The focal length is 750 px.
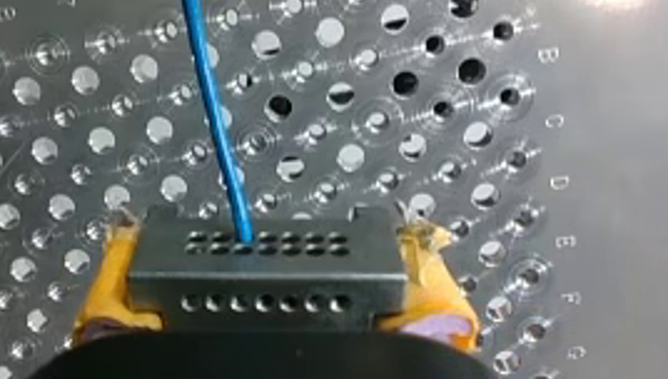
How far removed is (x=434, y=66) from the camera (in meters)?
0.25

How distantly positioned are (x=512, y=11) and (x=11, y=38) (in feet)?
0.54

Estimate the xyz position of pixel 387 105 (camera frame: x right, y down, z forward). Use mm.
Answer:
(18, -28, 253)

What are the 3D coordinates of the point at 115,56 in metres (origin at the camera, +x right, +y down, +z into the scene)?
(-0.072, -0.044, 0.243)

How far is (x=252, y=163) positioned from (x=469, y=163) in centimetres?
7.5

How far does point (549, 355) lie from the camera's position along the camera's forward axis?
0.935 feet

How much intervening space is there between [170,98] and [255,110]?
0.03m

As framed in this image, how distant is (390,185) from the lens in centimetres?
26.5

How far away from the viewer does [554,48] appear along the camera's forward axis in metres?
0.26

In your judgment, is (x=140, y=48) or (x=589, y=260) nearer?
(x=140, y=48)

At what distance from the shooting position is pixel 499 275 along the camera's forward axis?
0.28 metres

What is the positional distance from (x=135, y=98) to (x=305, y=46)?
0.06m

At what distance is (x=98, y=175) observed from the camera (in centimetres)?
25.4

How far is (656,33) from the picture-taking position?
255mm

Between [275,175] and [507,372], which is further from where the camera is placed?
[507,372]

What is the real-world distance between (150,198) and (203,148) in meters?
0.03

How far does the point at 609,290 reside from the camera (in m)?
0.28

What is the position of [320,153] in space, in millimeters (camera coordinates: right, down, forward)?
(-5, -12, 255)

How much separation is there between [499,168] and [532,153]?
0.01m

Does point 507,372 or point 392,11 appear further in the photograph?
point 507,372

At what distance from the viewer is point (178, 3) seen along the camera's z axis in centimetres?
23.9
